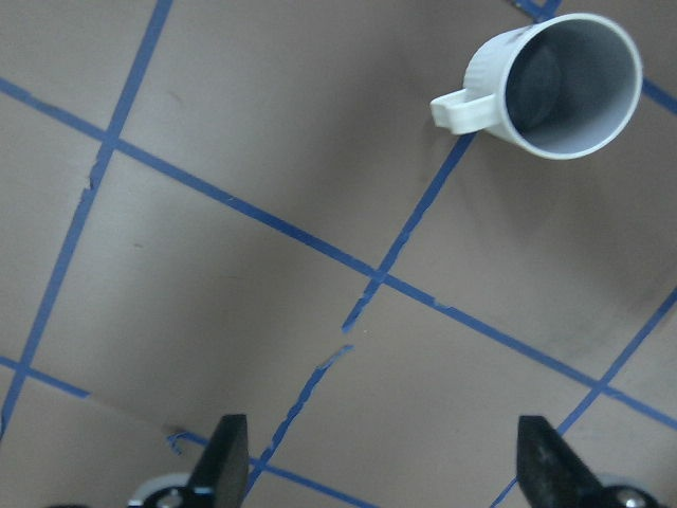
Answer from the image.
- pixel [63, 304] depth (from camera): 432mm
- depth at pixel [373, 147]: 389mm
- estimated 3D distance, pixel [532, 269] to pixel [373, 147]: 176mm
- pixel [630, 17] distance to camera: 360mm
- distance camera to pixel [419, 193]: 403mm
